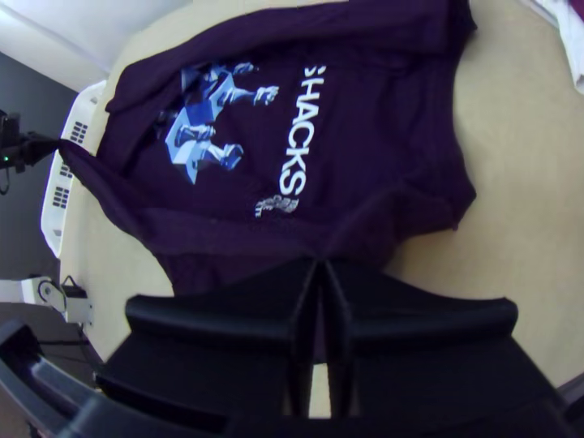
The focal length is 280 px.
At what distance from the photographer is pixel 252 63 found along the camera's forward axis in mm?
288

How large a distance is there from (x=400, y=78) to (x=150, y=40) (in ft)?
1.986

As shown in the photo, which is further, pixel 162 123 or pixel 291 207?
pixel 162 123

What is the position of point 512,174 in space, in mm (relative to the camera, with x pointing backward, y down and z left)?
(-154, -28, -159)

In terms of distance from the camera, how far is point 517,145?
0.153 metres

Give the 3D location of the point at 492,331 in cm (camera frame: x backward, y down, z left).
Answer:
(-3.6, 2.1, -3.4)

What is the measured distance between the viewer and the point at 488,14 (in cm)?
16.4

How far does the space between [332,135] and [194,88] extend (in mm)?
234

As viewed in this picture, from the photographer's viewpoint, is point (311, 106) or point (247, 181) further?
point (247, 181)

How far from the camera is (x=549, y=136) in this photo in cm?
13.8

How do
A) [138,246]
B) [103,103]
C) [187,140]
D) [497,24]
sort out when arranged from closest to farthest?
[497,24] < [187,140] < [138,246] < [103,103]

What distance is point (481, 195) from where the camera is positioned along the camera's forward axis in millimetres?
166

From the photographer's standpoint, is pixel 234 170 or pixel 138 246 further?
pixel 138 246

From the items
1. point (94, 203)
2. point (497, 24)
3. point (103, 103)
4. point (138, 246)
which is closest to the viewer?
point (497, 24)

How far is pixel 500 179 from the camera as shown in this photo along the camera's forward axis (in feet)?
0.523

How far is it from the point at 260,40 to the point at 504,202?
0.922ft

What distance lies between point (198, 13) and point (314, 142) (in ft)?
1.387

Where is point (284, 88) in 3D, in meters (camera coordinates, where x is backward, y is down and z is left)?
(-0.261, -0.132, 0.010)

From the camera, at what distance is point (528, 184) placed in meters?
0.147

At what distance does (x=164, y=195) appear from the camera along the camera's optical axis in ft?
1.086

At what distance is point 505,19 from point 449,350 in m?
0.299

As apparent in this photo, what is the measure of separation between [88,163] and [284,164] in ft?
1.120

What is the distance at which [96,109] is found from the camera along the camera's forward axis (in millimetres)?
593
